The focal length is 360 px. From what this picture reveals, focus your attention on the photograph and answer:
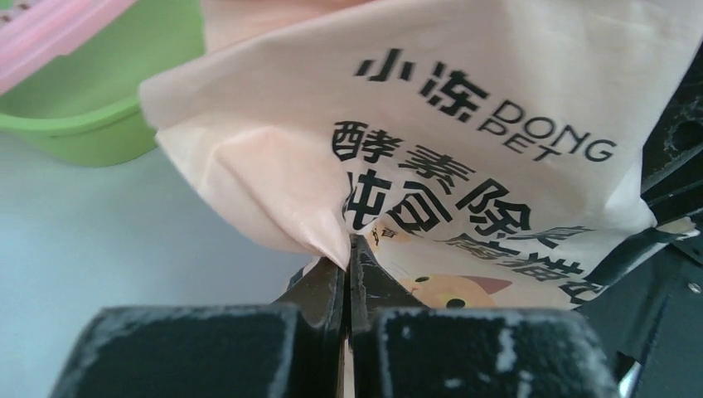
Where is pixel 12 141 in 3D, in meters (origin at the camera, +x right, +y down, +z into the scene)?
(-0.282, -0.049, 0.292)

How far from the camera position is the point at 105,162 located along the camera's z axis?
0.285 m

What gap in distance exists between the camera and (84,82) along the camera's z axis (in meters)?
0.333

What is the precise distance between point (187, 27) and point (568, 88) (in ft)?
1.344

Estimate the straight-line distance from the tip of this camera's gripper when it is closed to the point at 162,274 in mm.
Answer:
180

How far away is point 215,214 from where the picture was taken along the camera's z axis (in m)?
0.290

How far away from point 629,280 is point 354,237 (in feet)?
1.049

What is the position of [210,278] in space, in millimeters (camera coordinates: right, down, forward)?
(-106, 58, 264)

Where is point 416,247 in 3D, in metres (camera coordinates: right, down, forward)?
(0.028, 0.021, 0.158)

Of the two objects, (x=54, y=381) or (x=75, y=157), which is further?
(x=75, y=157)

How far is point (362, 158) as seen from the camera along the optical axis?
125 millimetres

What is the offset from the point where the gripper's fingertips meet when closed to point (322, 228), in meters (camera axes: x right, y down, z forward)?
(-0.008, -0.009, -0.040)

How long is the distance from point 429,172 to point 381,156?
0.019m

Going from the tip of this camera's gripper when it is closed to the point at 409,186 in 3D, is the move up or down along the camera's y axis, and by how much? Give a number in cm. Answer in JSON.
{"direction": "up", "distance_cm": 2.3}

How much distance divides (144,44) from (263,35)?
361 millimetres

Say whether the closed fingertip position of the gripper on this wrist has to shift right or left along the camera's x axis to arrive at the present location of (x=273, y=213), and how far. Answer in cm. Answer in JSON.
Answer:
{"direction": "left", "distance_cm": 2.2}

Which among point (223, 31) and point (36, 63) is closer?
point (223, 31)

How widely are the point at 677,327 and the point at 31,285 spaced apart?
0.506m

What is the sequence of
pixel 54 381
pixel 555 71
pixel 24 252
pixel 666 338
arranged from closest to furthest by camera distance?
pixel 555 71
pixel 54 381
pixel 24 252
pixel 666 338

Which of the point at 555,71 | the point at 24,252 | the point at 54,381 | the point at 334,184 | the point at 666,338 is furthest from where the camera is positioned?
the point at 666,338

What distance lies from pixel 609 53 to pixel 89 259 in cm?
31.5

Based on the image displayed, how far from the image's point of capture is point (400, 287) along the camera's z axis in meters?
0.090

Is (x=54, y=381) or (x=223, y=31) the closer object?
(x=223, y=31)

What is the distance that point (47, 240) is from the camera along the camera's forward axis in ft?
0.843

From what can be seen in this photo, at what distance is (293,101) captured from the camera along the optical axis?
107 mm

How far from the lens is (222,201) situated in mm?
107

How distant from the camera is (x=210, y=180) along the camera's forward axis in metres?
0.105
